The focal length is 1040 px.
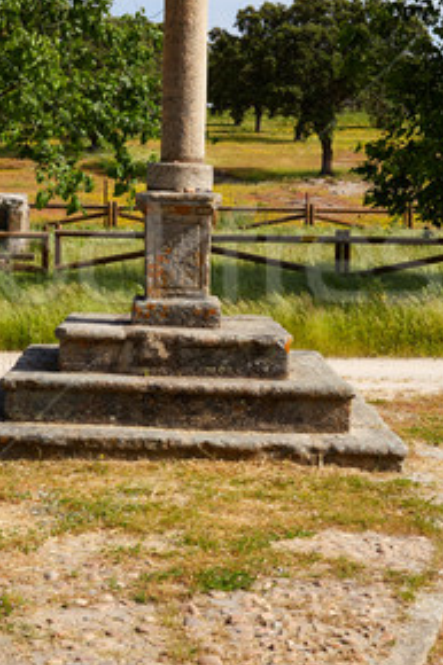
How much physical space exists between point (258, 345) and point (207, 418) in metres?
0.67

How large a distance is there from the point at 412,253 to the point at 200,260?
12.4 m

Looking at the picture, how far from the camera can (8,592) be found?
5.08m

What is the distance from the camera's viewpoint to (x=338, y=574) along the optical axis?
18.0 ft

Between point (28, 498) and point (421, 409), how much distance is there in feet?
13.6

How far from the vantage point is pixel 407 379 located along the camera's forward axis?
10808 millimetres

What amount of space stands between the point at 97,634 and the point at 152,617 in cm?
30

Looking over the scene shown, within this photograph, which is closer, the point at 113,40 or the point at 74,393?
the point at 74,393

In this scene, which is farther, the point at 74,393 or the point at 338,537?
the point at 74,393

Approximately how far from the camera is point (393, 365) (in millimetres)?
11520

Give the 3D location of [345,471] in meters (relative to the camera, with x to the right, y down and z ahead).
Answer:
(0.86, 0.95, 7.33)

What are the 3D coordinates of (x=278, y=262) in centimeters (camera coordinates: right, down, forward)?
(84, -103, 1526)

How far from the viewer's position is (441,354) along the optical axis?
1231cm

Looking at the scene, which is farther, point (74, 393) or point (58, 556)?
point (74, 393)

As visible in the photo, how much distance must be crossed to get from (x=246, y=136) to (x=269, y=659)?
52334 mm

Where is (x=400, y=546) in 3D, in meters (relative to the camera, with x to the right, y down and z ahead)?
(1.00, 1.19, 5.96)

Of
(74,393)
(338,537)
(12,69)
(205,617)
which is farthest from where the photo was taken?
(12,69)

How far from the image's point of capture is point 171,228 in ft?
26.1

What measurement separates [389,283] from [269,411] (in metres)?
8.43

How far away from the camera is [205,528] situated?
6.05 meters

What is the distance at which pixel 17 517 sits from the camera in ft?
20.3

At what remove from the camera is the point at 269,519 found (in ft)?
20.5

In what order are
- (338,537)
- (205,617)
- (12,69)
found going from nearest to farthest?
(205,617) → (338,537) → (12,69)
